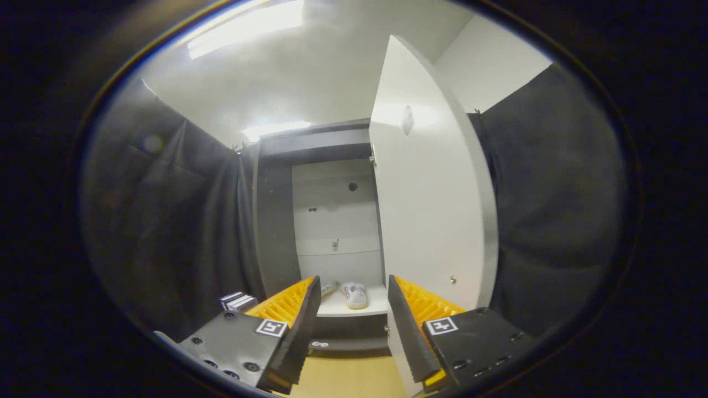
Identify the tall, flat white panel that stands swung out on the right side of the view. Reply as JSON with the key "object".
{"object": "cabinet door"}

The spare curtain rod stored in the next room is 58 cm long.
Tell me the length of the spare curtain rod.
The spare curtain rod is 58 cm long.

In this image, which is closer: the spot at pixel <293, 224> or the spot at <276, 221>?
The spot at <276, 221>

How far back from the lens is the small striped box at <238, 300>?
55.7 cm

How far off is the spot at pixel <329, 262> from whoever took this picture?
69.9 cm

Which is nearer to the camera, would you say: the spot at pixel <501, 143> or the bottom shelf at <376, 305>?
The bottom shelf at <376, 305>

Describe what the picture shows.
A fisheye view shows a two-jawed gripper with orange inner pads facing an open cabinet with a white door, with dark curtains hanging on both sides.

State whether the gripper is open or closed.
The gripper is open.

